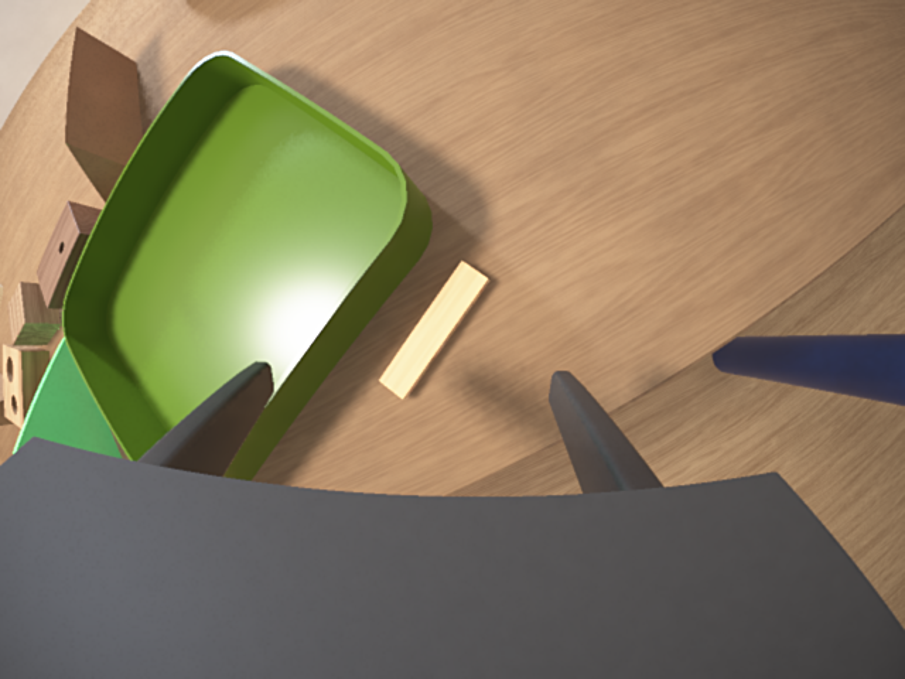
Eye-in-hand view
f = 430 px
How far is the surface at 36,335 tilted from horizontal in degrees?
Approx. 90 degrees

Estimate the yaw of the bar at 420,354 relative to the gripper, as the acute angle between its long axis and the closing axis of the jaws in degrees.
Approx. 56 degrees

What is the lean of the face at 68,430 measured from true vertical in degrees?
Approx. 0 degrees

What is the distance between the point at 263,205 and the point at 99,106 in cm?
Approx. 19 cm

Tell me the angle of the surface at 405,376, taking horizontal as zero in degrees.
Approx. 1 degree

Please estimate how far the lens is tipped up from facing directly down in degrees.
Approx. 11 degrees

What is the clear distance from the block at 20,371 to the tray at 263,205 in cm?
Approx. 13 cm

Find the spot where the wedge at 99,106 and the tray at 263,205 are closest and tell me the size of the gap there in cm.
Approx. 3 cm

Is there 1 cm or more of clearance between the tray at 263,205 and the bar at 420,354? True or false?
True

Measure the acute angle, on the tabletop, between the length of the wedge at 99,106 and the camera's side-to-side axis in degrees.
Approx. 63 degrees

